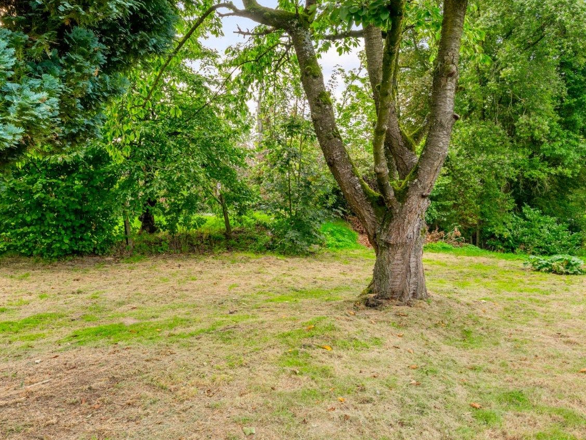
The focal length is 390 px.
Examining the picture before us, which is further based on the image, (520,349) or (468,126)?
(468,126)

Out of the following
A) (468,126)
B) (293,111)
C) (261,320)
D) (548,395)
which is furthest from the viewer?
(468,126)

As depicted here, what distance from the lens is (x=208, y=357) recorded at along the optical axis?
347 cm

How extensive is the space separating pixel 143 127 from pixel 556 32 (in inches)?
469

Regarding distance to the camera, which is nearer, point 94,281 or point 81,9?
point 81,9

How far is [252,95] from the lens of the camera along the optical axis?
6396 millimetres

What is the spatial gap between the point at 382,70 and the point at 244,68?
2868mm

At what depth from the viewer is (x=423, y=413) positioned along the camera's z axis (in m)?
2.67

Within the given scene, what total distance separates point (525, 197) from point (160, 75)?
1459 cm

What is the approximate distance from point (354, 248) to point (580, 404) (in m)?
8.45

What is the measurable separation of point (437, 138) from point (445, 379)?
255 cm

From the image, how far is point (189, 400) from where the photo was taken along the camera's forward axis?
2806 millimetres

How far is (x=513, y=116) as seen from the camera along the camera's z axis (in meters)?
12.9

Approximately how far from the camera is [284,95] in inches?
277

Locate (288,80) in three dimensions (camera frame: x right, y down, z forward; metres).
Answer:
(-0.07, -2.40, 6.62)

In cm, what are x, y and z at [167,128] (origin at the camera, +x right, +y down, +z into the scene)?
(-269, -196, 833)

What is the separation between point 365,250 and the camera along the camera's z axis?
435 inches

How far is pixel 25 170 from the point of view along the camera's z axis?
7638 mm

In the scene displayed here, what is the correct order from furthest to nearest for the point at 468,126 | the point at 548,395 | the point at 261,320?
the point at 468,126, the point at 261,320, the point at 548,395

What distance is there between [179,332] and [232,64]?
3.99 metres

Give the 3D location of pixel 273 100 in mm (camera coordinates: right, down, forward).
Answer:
(-330, -2081, 6740)

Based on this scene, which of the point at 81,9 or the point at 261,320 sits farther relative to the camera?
the point at 261,320

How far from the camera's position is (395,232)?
461 cm
